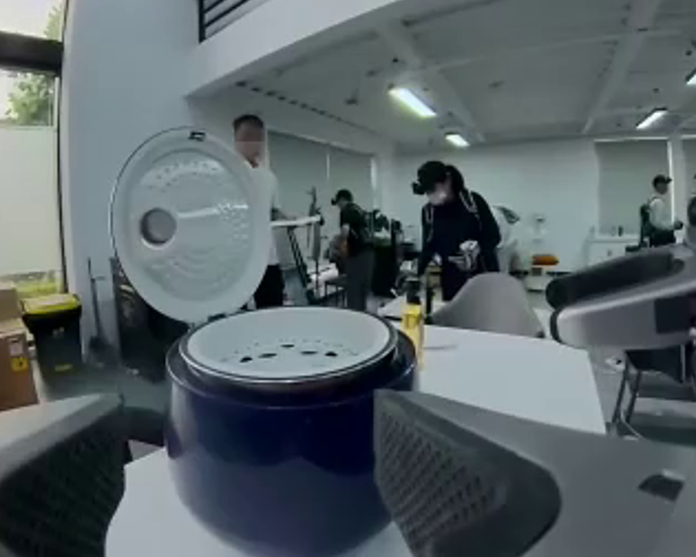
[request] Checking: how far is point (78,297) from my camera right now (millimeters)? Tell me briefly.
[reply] Point (78,297) is at a depth of 3014 millimeters.
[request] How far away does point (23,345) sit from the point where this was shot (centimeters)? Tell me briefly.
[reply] Seen from the camera, point (23,345) lies at a depth of 200.9 centimeters.
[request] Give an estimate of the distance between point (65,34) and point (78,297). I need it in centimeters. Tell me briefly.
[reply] The estimated distance from point (78,297) to point (65,34) is 337.1 centimeters.
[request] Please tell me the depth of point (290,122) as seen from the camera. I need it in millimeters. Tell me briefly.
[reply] The camera sees point (290,122) at a depth of 6078 millimeters.
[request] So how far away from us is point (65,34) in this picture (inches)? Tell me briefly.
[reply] From the viewpoint of this photo, point (65,34) is 99.0 inches away.
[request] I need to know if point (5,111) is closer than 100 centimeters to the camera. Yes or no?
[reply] no
